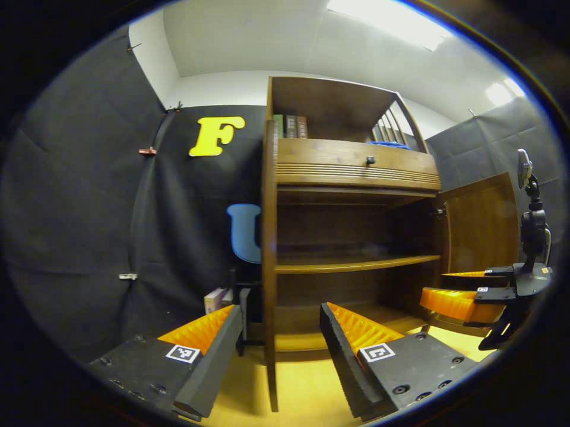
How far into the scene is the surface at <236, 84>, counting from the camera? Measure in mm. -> 1063 millimeters
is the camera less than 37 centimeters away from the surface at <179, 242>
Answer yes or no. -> No
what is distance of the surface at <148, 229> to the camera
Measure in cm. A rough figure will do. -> 75 centimeters
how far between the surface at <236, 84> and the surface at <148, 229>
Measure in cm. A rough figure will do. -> 126 centimeters
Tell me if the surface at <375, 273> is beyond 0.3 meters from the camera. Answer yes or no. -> Yes
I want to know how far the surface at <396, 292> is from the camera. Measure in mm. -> 668 millimeters
